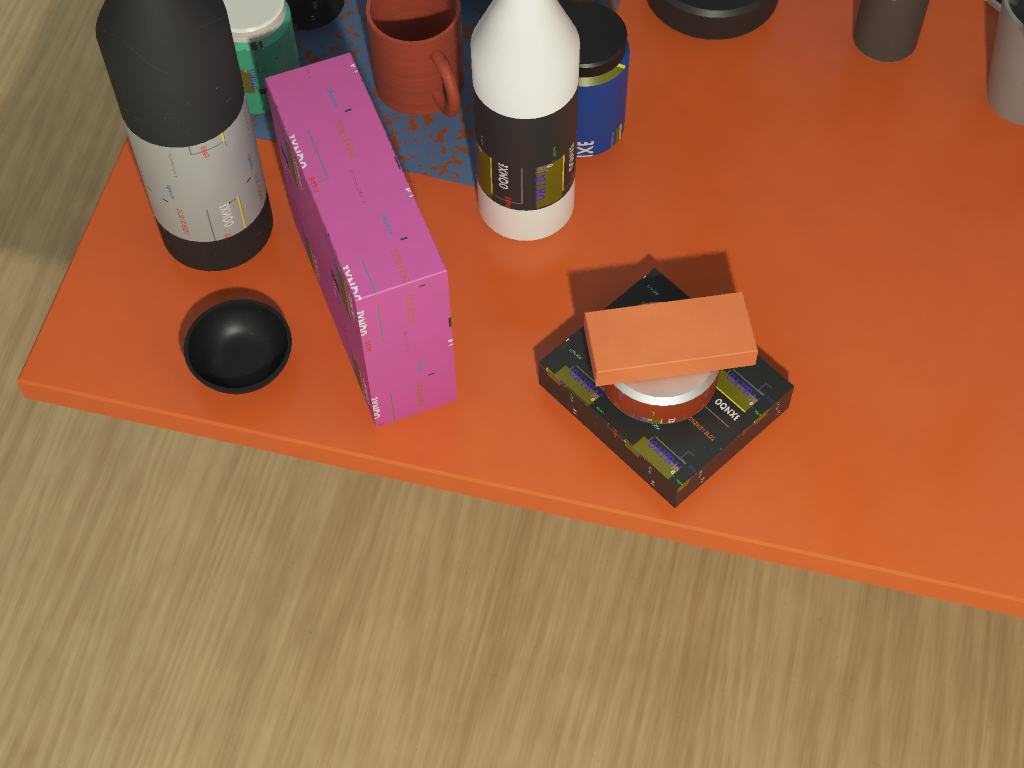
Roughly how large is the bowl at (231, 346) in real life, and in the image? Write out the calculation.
Real size ≈ 7.8 cm
Edges: (184, 346), (291, 346)
Apparent size = 291 - 184 = 107 px
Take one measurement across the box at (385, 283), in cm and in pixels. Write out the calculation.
Real size ≈ 26.1 cm
Edges: (300, 68), (434, 407)
Apparent size = √((434 - 300)² + (407 - 68)²) = 365 px
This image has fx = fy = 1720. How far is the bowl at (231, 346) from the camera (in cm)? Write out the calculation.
Distance = focal length · real size / apparent size = 1720 · 7.8 / 107 = 125.4 cm
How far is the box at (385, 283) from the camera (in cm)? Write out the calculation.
Distance = focal length · real size / apparent size = 1720 · 26.1 / 365 = 123.0 cm
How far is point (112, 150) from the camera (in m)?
2.182
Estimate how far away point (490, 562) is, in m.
1.893
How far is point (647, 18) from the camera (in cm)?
144.9
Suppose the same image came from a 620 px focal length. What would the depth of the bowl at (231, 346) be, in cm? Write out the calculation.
Distance = focal length · real size / apparent size = 620 · 7.8 / 107 = 45.2 cm
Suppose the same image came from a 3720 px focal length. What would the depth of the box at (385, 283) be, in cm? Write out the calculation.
Distance = focal length · real size / apparent size = 3720 · 26.1 / 365 = 266.0 cm
